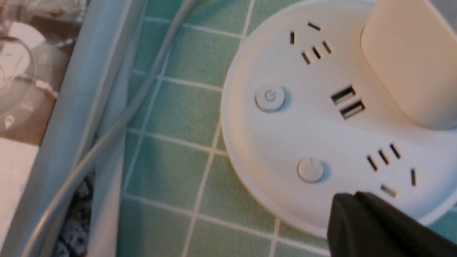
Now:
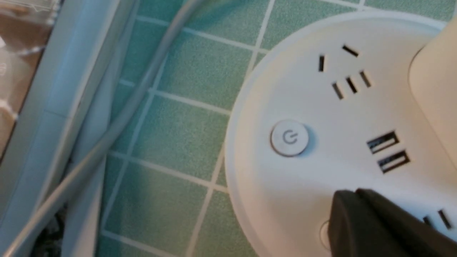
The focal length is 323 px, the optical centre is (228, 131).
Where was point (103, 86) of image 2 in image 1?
[120, 75]
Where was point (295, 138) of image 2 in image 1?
[274, 96]
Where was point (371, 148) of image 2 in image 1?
[334, 101]
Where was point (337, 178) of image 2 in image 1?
[309, 125]
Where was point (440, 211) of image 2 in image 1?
[391, 145]
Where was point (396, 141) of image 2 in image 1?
[354, 94]
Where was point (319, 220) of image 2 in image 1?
[296, 159]
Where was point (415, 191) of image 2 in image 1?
[373, 130]
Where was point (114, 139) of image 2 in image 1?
[131, 117]
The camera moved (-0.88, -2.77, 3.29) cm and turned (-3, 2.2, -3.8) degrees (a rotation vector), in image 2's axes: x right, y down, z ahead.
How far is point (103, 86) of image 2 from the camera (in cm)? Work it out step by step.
In image 1: (120, 75)
Lens distortion: small
Without the rotation = (120, 75) rotated by (3, -2.2, 3.8) degrees = (109, 49)
Disparity in y = 49 - 86 = -37 px
Pixels from centre = 49 - 131 = -82 px
Depth = (focal length * move down - pixels from centre * move ahead) / disparity = (323 * (-2.77) - (-82) * 3.29) / (-37) = (-894.71 - (-269.78)) / (-37) = -624.93 / (-37) = 16.9 cm
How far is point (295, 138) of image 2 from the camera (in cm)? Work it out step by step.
In image 1: (274, 96)
Lens distortion: small
Without the rotation = (274, 96) rotated by (3, -2.2, 3.8) degrees = (264, 82)
Disparity in y = 82 - 138 = -56 px
Pixels from centre = 82 - 131 = -49 px
Depth = (focal length * move down - pixels from centre * move ahead) / disparity = (323 * (-2.77) - (-49) * 3.29) / (-56) = (-894.71 - (-161.21)) / (-56) = -733.5 / (-56) = 13.1 cm
